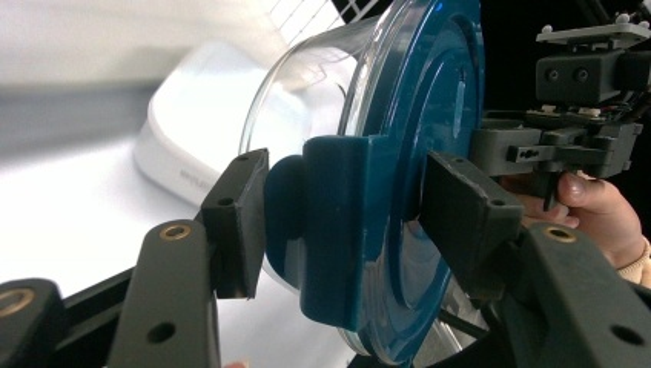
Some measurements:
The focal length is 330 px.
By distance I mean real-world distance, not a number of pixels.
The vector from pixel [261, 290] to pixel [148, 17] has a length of 263 millimetres.
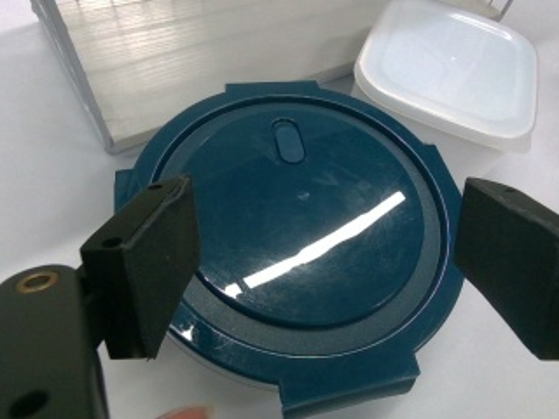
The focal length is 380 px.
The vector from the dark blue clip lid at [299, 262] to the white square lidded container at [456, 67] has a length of 175 millimetres.
